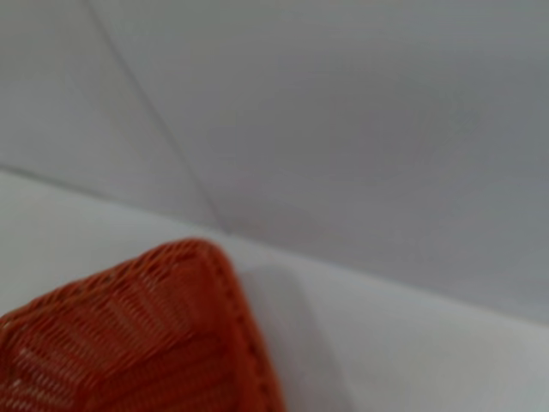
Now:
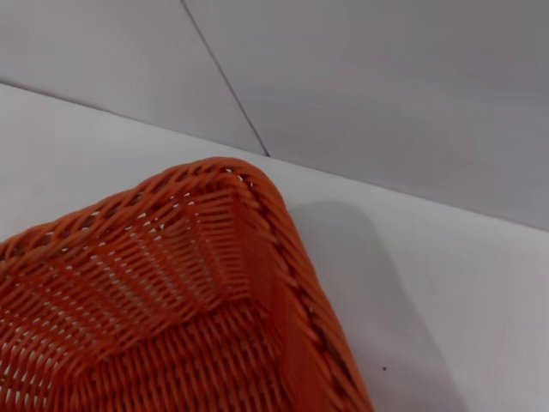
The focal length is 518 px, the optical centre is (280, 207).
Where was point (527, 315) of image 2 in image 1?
[395, 343]
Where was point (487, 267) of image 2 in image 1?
[373, 312]
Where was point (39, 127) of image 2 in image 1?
[52, 212]
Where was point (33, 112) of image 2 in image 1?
[48, 199]
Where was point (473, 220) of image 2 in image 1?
[365, 280]
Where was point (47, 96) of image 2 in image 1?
[59, 187]
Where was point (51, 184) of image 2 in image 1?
[62, 256]
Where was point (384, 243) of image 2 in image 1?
[307, 297]
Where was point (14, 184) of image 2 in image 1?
[32, 257]
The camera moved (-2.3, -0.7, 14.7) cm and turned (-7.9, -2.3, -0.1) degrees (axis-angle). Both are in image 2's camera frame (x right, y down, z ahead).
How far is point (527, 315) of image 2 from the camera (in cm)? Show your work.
Same point in image 1: (395, 343)
Lens distortion: small
Corrected for the turn = (395, 343) rotated by (7.9, 2.3, 0.1) degrees = (414, 270)
Shift in x = 414 - 527 = -113 px
Pixels from centre = 414 - 280 = 134 px
Depth = (focal length × move right - pixels from centre × move ahead) / shift = (518 × (-2.3) - 134 × 14.7) / (-113) = (-1191.4 - 1969.8) / (-113) = -3161.2 / (-113) = 28.0 cm
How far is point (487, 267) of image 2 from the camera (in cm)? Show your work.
Same point in image 1: (373, 312)
Lens distortion: small
Corrected for the turn = (373, 312) rotated by (7.9, 2.3, 0.1) degrees = (393, 240)
Shift in x = 393 - 487 = -94 px
Pixels from centre = 393 - 280 = 113 px
Depth = (focal length × move right - pixels from centre × move ahead) / shift = (518 × (-2.3) - 113 × 14.7) / (-94) = (-1191.4 - 1661.1) / (-94) = -2852.5 / (-94) = 30.3 cm
